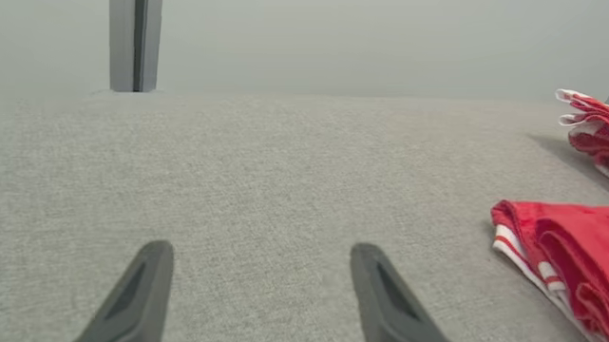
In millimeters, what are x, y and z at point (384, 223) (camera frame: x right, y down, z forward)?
(44, 29, 256)

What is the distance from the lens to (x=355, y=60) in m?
0.785

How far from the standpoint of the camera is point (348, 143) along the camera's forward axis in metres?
0.339

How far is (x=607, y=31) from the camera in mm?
989

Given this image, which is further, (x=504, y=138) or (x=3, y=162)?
(x=504, y=138)

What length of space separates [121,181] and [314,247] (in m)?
0.106

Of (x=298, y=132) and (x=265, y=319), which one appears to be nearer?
(x=265, y=319)

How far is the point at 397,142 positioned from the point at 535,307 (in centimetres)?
16.4

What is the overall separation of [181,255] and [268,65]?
1.850 feet

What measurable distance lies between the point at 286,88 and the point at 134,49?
23.8 centimetres

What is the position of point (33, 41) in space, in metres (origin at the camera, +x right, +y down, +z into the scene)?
(-0.332, -0.160, 0.567)

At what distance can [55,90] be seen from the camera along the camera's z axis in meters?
0.607

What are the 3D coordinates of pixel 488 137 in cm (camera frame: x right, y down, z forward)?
(15.8, -2.8, 41.6)

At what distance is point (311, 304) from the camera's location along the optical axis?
193 millimetres

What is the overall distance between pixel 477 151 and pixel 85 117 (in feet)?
0.950

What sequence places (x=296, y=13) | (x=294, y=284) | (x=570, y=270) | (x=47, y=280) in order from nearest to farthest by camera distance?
(x=47, y=280) → (x=294, y=284) → (x=570, y=270) → (x=296, y=13)

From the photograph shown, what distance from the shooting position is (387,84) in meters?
0.837

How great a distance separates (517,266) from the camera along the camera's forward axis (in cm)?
25.2

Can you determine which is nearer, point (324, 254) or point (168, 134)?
point (324, 254)

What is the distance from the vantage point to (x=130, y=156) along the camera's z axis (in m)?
0.262

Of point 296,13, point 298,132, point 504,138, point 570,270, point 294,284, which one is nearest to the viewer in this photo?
point 294,284

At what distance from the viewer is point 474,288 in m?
0.228

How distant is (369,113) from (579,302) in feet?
0.757
